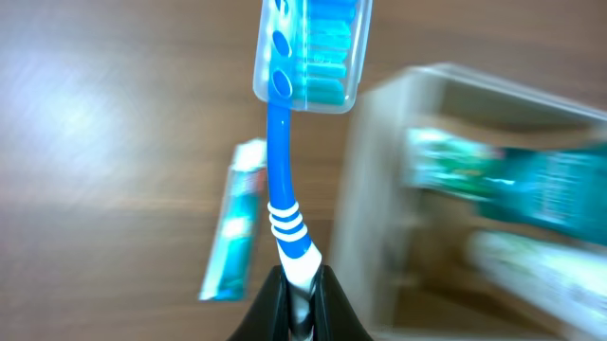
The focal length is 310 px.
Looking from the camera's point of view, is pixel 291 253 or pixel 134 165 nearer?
pixel 291 253

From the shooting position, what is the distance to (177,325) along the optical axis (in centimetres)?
27.6

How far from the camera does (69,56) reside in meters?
0.251

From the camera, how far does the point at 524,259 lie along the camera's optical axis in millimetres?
248

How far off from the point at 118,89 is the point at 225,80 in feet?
0.294

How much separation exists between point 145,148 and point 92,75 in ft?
0.240

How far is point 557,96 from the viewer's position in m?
0.353

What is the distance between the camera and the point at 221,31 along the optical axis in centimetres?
27.5

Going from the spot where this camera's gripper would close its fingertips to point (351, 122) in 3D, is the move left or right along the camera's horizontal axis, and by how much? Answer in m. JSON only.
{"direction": "right", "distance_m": 0.047}

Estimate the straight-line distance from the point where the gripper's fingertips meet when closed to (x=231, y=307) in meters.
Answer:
0.222

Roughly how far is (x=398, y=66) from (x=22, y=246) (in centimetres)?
37.1

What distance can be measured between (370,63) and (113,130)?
243 millimetres

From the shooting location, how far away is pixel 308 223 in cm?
29.8

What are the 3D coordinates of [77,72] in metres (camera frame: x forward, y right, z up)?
(0.252, -0.188, 0.082)

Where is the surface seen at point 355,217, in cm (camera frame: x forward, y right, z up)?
(27.9, 4.6, -4.2)

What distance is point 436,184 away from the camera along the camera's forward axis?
0.986 feet

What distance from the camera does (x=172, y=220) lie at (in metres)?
0.271

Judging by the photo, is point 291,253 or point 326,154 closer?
point 291,253

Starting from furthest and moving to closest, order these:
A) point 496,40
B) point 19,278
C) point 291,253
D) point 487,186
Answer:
point 496,40 → point 487,186 → point 19,278 → point 291,253

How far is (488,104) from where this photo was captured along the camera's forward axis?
0.257 metres

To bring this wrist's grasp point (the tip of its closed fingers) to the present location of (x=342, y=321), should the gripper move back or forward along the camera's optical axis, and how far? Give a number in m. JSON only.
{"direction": "back", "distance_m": 0.034}

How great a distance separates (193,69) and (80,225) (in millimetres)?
164

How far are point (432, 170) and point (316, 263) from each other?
241 millimetres

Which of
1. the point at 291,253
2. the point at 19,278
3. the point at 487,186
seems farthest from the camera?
the point at 487,186

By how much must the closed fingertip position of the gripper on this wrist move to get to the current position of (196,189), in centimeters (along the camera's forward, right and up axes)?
(18.0, -9.5, 1.7)

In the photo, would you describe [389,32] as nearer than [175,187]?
No

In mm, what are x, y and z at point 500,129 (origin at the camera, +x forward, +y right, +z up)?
(326, 209, 45)
